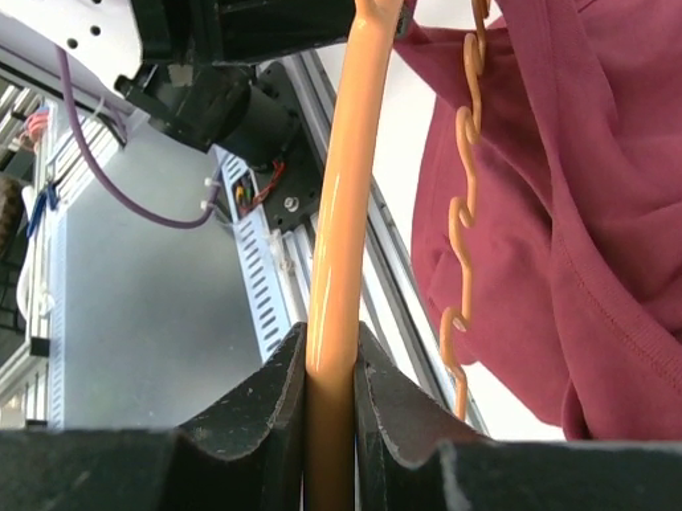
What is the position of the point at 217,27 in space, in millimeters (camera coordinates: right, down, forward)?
(-44, -82, 188)

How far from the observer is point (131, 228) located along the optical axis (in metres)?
0.670

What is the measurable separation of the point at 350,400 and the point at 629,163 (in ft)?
0.723

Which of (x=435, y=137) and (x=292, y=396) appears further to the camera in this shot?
(x=435, y=137)

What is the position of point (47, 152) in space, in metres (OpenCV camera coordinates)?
(-0.565, -0.197, 0.997)

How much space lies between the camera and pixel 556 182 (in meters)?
0.258

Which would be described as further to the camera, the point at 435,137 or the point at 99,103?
the point at 99,103

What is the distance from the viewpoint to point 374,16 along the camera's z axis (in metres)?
0.133

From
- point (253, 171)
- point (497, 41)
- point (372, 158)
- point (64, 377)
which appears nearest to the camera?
point (372, 158)

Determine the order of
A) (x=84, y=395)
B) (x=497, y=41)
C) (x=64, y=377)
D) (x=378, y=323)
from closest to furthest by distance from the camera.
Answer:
(x=497, y=41), (x=378, y=323), (x=84, y=395), (x=64, y=377)

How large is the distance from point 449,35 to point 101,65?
0.267 m

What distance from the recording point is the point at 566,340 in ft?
0.817

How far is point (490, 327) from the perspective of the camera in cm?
29.4

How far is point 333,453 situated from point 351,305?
0.030 metres

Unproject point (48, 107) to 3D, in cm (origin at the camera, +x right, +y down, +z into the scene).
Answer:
(-61.3, -30.9, 108.6)

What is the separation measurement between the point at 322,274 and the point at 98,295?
0.644m

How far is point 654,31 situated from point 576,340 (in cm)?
17.2

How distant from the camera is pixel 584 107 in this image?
0.266 m

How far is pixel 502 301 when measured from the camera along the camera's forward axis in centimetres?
29.2

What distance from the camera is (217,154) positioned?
0.578 metres

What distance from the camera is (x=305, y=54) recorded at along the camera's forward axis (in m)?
0.531

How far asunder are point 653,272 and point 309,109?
34.4 cm
